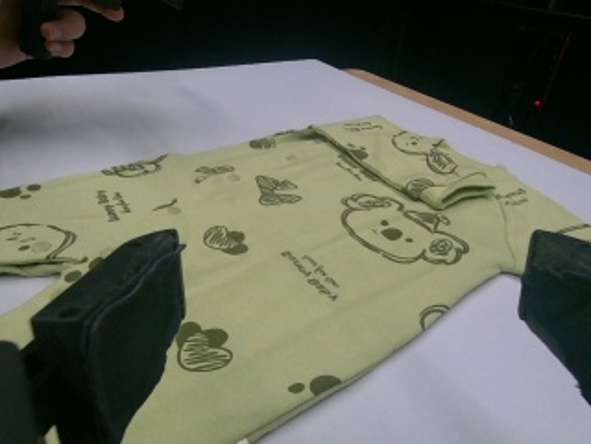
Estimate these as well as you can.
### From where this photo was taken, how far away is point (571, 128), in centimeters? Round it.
164cm

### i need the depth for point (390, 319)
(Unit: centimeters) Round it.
21cm

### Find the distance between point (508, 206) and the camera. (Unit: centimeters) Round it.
31cm

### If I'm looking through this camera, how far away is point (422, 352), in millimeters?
195mm

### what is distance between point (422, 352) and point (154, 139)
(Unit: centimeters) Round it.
31cm

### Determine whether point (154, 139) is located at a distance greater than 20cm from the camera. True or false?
True

